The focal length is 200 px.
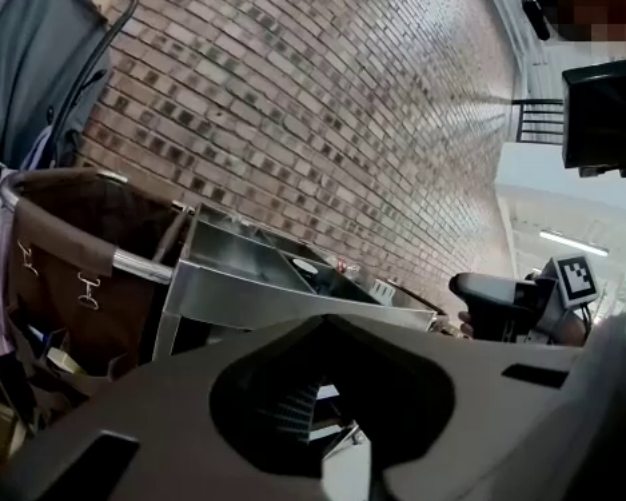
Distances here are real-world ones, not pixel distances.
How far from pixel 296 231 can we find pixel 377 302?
48.5cm

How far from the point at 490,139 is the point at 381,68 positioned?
173.5cm

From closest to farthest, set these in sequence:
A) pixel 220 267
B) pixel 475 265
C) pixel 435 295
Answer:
pixel 220 267
pixel 435 295
pixel 475 265

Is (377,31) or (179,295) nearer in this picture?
(179,295)

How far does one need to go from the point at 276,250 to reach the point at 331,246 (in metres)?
0.504

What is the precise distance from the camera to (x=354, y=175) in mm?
869

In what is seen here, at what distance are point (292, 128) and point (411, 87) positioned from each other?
2.584 ft

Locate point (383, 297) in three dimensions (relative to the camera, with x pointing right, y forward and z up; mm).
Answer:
(223, 624, -154)

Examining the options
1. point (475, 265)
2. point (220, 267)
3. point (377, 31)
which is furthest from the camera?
point (475, 265)

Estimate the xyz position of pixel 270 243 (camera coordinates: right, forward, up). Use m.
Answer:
(-0.116, 0.544, 0.017)

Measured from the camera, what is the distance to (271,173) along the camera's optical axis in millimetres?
702

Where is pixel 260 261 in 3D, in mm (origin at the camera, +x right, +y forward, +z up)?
(-133, 513, -29)

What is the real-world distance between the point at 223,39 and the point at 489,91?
7.904ft

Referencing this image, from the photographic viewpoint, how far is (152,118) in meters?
0.458

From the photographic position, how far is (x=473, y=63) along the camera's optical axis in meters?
0.972

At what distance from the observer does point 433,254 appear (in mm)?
1509

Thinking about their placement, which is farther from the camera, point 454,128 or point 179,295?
point 454,128

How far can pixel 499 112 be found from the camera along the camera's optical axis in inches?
55.40

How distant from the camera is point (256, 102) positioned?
57.4 cm

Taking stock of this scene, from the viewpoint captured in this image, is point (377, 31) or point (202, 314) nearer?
point (202, 314)

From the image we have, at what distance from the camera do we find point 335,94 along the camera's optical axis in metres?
0.674

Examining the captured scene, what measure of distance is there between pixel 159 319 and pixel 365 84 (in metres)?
1.064

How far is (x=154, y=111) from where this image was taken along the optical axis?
0.451 metres
